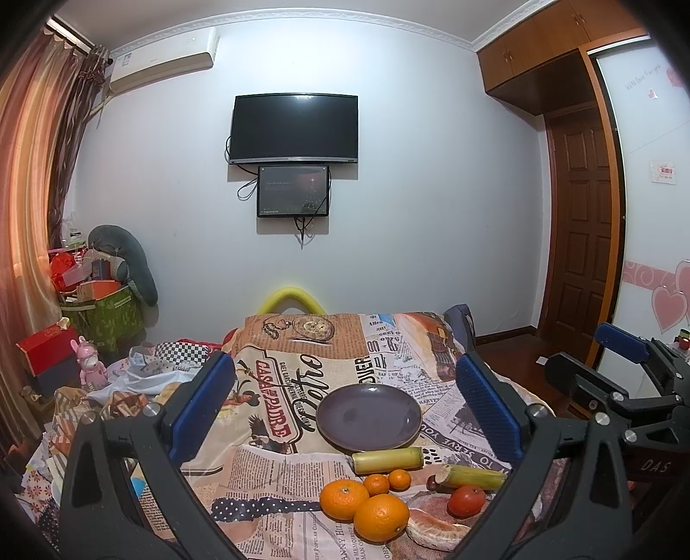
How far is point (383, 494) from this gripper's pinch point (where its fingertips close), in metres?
0.249

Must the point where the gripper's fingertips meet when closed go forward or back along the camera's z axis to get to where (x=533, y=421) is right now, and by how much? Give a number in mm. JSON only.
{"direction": "back", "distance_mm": 70}

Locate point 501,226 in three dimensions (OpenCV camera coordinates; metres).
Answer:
(1.172, -0.388, 1.730)

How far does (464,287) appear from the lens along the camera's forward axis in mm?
1763

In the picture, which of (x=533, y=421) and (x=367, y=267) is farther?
(x=367, y=267)

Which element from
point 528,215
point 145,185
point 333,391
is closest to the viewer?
point 333,391

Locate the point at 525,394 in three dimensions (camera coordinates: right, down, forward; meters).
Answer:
(0.430, 0.280, 0.480)

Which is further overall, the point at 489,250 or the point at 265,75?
the point at 489,250

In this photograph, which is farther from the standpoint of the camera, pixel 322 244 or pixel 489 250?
pixel 489 250

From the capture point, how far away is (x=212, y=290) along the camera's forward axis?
1.438m

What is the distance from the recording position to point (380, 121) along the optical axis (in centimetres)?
142.4

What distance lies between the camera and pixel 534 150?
1.670 meters

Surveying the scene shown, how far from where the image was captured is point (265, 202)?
52.65 inches

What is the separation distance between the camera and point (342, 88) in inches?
52.61

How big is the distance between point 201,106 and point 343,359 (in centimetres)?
163.3

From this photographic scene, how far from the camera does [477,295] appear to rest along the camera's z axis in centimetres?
180.4

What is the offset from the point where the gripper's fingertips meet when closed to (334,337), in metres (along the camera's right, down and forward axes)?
(-0.033, 0.143, 0.637)

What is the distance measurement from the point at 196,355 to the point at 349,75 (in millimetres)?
1742

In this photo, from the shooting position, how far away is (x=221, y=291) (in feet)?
4.764

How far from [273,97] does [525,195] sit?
6.478 ft

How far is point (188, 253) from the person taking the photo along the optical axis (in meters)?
1.369

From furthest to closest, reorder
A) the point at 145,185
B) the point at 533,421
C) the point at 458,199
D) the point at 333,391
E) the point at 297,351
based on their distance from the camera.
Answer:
the point at 458,199
the point at 145,185
the point at 297,351
the point at 333,391
the point at 533,421

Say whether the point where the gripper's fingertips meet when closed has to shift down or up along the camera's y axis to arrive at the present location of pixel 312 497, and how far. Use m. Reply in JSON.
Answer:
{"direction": "down", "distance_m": 0.268}

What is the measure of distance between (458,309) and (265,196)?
4.418 feet

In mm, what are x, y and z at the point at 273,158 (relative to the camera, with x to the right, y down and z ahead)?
(-395, -646, 1299)

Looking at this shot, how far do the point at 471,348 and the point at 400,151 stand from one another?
52.04 inches

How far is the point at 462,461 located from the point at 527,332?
225.7 cm
